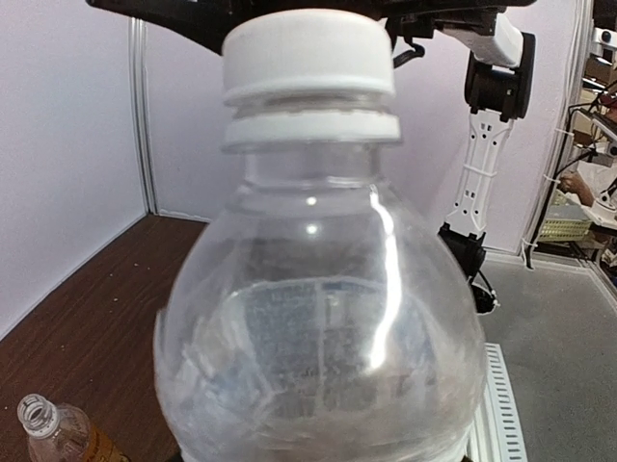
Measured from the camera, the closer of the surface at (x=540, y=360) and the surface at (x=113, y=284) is the surface at (x=540, y=360).
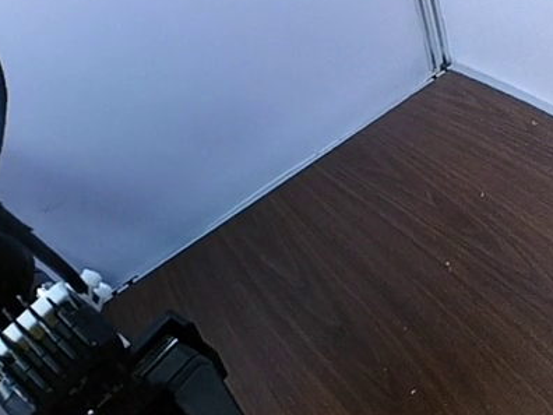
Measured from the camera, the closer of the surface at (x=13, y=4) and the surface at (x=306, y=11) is the surface at (x=13, y=4).
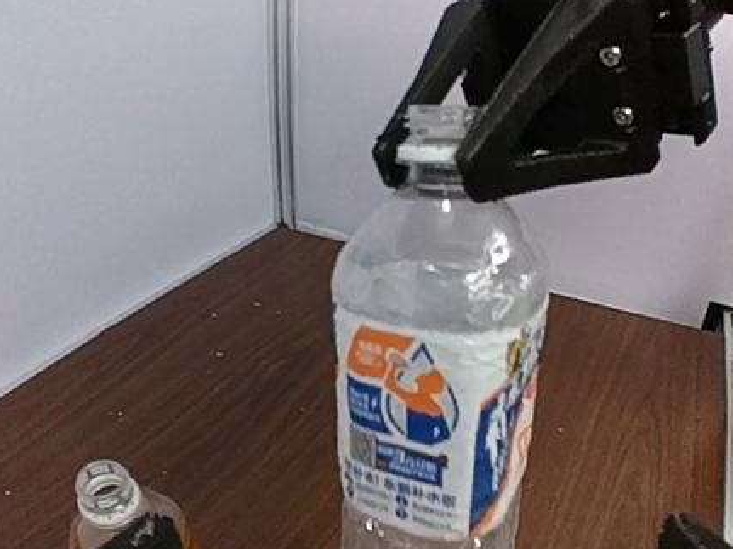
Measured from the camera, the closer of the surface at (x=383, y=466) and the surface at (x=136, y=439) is the surface at (x=383, y=466).
